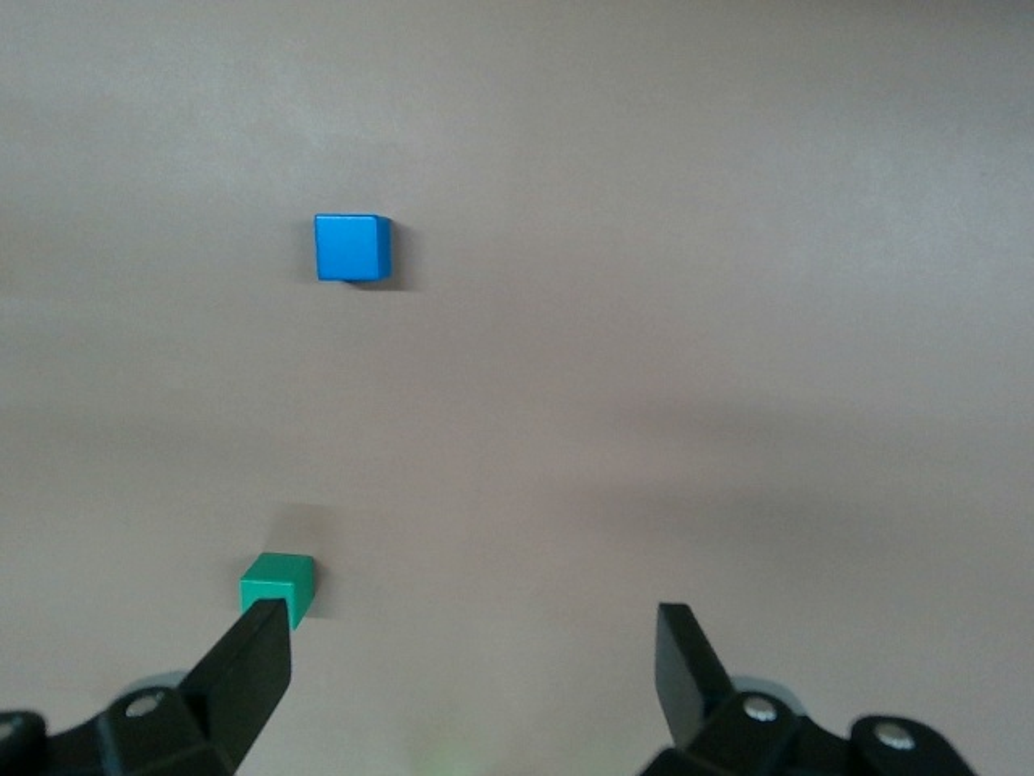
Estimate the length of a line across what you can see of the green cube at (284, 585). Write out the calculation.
Actual size ≈ 6.2 cm
Endpoints: (246, 573), (312, 595)
Size in pixels = √((312 − 246)² + (595 − 573)²) = 70 px
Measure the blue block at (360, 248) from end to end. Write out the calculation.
Actual size ≈ 5.5 cm
Endpoints: (317, 248), (390, 248)
Size in pixels = 390 − 317 = 73 px
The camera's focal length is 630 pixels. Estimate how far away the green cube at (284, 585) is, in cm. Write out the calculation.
Distance = focal length × actual size / size in pixels = 630 × 6.2 / 70 = 55.8 cm
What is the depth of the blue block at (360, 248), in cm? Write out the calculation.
Distance = focal length × actual size / size in pixels = 630 × 5.5 / 73 = 47.5 cm
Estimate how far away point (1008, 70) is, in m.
0.494
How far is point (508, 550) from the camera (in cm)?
59.2
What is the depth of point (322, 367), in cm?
55.0
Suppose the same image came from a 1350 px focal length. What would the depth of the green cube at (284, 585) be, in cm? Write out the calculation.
Distance = focal length × actual size / size in pixels = 1350 × 6.2 / 70 = 119.6 cm
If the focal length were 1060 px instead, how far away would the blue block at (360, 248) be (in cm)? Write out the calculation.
Distance = focal length × actual size / size in pixels = 1060 × 5.5 / 73 = 79.9 cm
